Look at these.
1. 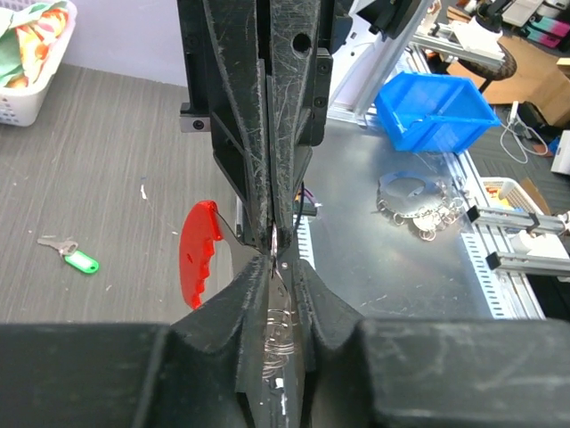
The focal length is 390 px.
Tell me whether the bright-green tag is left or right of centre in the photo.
left
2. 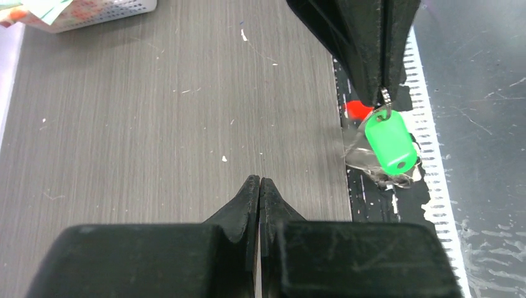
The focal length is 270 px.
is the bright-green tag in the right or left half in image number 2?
right
